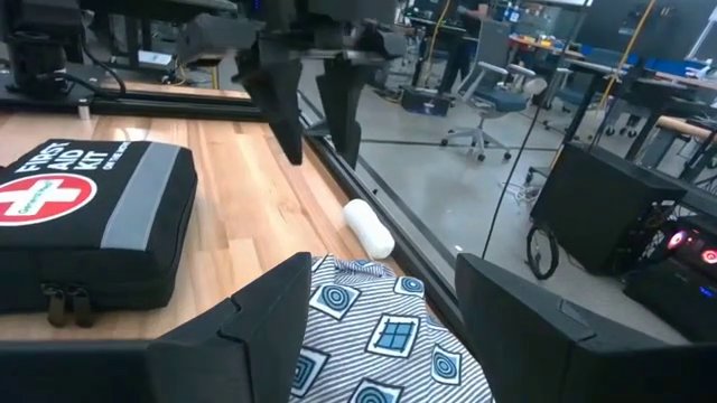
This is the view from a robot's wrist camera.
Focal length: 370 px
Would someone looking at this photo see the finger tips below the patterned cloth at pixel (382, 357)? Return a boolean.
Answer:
False.
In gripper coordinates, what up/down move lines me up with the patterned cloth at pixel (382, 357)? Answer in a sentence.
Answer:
Move 44 millimetres down.
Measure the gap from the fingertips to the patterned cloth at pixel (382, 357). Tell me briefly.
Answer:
Distance from the fingertips to the patterned cloth: 45 millimetres.
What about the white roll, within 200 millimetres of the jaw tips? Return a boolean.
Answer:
False
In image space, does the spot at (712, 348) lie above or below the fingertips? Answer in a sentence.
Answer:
The spot at (712, 348) appears below the fingertips in the shot.
